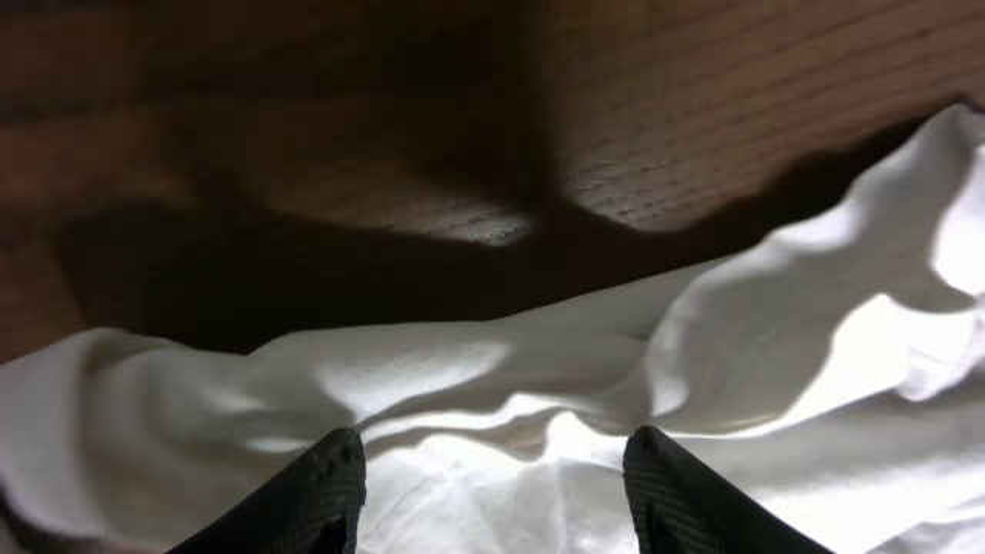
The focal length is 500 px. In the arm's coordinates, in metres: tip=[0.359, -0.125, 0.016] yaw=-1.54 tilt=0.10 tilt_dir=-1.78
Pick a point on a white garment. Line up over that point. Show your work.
White garment: at (788, 353)
Where the gripper would land: (486, 418)
Error right in the image ≈ 0.061 m
Error up in the image ≈ 0.014 m
Image right, in the arm's axes = (cos(yaw), sin(yaw)) = (cos(-1.54), sin(-1.54)) = (0.031, -1.000)
Image up, in the arm's axes = (-sin(yaw), cos(yaw)) = (1.000, 0.031)
Move = error right * image right + error up * image up = 0.061 * (0.031, -1.000) + 0.014 * (1.000, 0.031) = (0.016, -0.061) m
New position = tip + move = (0.359, -0.125) + (0.016, -0.061) = (0.375, -0.186) m
Distance to move = sqrt(0.016^2 + (-0.061)^2) = 0.063 m
Lined up before the move (within 0.02 m)? 0.063 >= 0.02, so no
